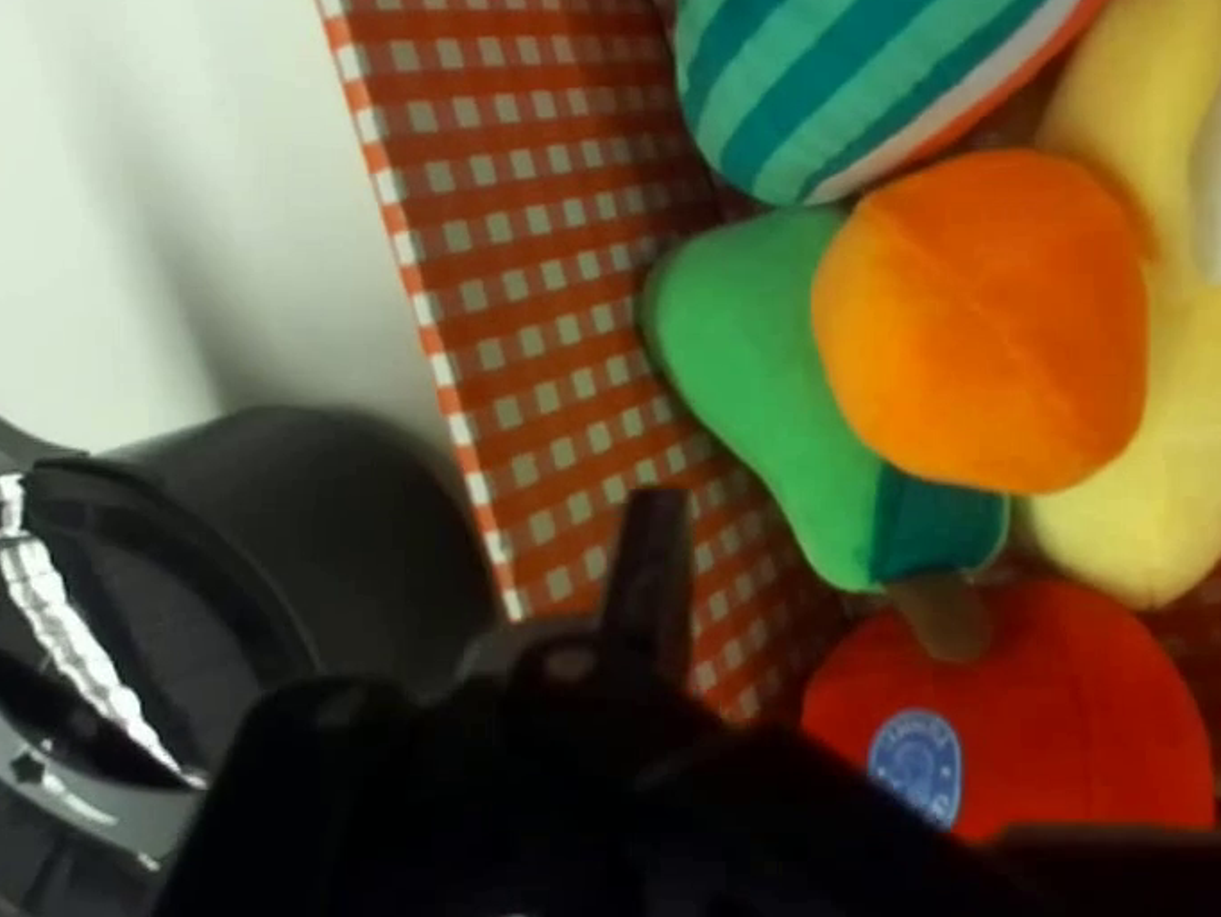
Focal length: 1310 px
80 millimetres of clearance, enough for the round orange plush at (981,282)?
Yes

What's nearer the camera in this picture, the round orange plush at (981,282) or the green plushie at (894,527)?
round orange plush

